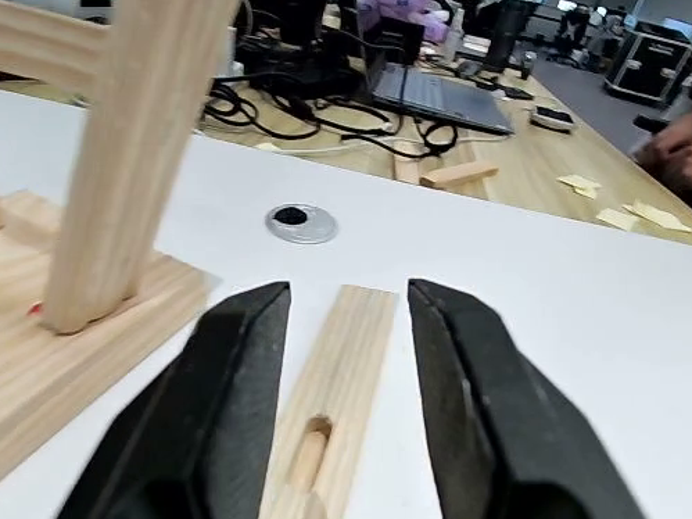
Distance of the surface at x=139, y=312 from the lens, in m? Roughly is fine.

Its depth is about 0.20 metres.

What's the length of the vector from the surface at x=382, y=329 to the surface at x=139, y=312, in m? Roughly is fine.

~0.13 metres

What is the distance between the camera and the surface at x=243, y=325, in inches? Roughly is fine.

3 inches, roughly.

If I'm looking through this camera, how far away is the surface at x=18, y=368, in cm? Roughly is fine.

The camera is 17 centimetres from the surface at x=18, y=368.

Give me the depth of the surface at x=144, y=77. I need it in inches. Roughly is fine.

Looks like 6 inches.

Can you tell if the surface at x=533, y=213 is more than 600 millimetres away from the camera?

no

